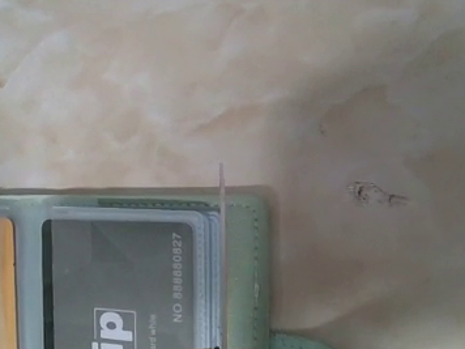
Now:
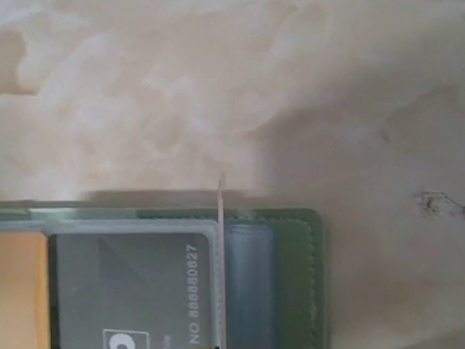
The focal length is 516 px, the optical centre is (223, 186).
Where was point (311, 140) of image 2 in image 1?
[256, 133]
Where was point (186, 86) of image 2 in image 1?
[143, 82]
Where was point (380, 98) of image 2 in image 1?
[318, 96]
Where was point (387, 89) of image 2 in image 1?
[324, 87]
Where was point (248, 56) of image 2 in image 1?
[200, 55]
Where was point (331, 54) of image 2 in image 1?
[275, 54]
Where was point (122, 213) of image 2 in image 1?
[84, 200]
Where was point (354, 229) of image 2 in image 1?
[294, 215]
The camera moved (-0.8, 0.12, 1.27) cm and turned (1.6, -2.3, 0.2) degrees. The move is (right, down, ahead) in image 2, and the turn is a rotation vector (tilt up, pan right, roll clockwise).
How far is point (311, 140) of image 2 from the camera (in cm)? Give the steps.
Same point in image 1: (256, 133)
Lens distortion: small
Without the rotation = (256, 133) rotated by (-1.6, 2.3, -0.2) degrees = (277, 147)
Shift in x = 277 - 311 = -34 px
Pixels from centre = 277 - 223 = 54 px
Depth = (focal length · move right - pixels from centre · move ahead) / shift = (516 · (-0.8) - 54 · 1.27) / (-34) = (-412.8 - 68.58) / (-34) = -481.38 / (-34) = 14.2 cm
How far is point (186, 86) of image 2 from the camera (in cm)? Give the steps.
Same point in image 1: (143, 82)
Lens distortion: small
Without the rotation = (143, 82) rotated by (-1.6, 2.3, -0.2) degrees = (164, 98)
Shift in x = 164 - 186 = -22 px
Pixels from centre = 164 - 223 = -59 px
Depth = (focal length · move right - pixels from centre · move ahead) / shift = (516 · (-0.8) - (-59) · 1.27) / (-22) = (-412.8 - (-74.93)) / (-22) = -337.87 / (-22) = 15.4 cm
